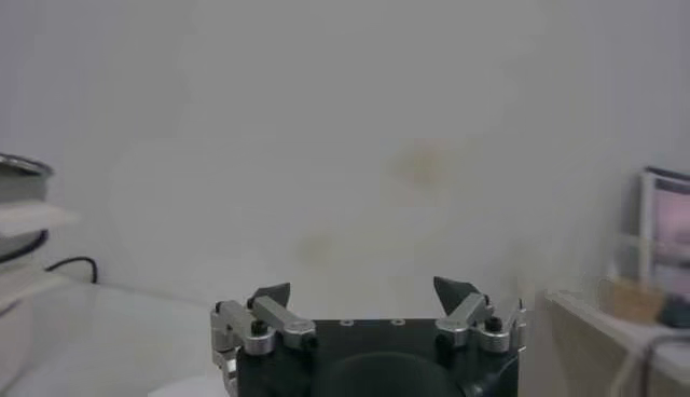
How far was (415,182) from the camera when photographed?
62.6cm

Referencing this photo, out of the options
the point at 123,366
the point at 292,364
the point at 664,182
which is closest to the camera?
the point at 292,364

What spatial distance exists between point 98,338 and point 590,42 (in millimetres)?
893

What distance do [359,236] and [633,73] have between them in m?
0.557

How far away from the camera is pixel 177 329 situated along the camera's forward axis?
20.81 inches

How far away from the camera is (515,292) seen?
0.650m

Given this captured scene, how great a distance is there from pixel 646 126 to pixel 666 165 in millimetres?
79

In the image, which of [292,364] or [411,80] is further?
[411,80]

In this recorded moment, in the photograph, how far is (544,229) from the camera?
2.095 feet

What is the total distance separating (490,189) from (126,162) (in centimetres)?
64.0

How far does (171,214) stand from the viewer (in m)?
0.621

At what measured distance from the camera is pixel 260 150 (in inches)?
24.24

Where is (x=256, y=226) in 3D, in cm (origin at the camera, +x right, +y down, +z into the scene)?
(-16.2, 3.7, 62.7)

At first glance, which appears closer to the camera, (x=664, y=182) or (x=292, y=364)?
(x=292, y=364)

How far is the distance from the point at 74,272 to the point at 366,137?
56.3cm

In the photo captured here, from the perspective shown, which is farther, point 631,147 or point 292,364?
point 631,147

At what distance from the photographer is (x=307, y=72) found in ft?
1.992

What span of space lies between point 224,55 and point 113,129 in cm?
23.3

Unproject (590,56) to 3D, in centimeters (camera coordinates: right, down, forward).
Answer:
(42.2, -25.8, 61.1)

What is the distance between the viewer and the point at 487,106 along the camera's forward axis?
2.019 ft

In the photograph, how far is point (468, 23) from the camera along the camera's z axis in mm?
604

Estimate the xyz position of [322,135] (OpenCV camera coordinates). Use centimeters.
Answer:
(-4.3, -12.0, 61.5)

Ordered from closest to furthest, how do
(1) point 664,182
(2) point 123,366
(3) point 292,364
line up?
(3) point 292,364 < (2) point 123,366 < (1) point 664,182
